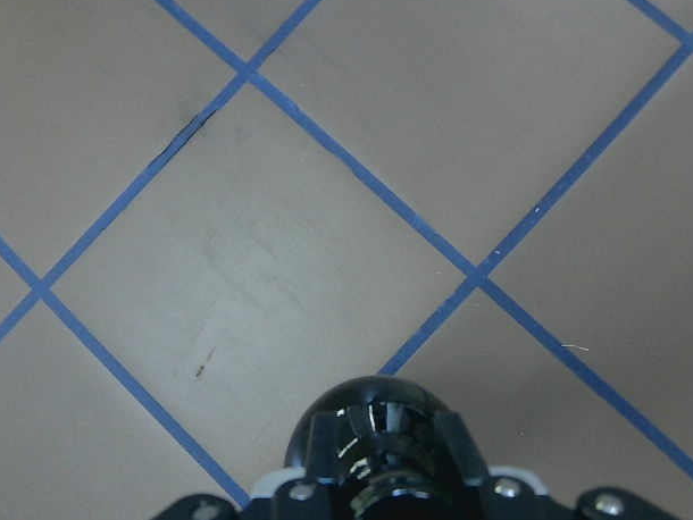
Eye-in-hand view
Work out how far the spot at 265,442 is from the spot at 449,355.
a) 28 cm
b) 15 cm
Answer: b
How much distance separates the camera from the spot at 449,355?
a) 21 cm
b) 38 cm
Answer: b
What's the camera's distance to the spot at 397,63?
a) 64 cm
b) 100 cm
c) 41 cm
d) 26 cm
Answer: c
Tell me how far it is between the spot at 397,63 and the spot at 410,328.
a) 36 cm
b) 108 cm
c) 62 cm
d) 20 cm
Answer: d
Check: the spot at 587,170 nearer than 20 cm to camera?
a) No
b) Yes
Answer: a
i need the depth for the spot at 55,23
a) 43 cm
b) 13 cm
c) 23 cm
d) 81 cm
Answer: a
